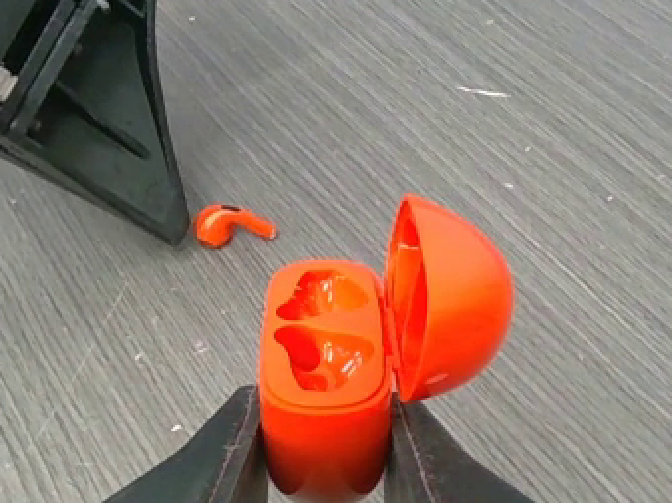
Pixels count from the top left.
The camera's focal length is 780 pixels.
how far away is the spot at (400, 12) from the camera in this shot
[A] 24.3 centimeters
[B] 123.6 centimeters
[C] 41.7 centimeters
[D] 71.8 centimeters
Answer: C
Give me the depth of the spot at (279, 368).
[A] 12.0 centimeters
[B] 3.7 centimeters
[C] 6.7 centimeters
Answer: A
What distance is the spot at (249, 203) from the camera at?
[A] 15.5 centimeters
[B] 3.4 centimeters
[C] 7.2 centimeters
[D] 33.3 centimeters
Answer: D
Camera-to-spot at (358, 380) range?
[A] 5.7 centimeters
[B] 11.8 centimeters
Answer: B
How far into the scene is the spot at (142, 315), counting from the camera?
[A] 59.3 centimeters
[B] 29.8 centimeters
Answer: B
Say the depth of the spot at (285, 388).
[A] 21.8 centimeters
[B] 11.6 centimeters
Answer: B
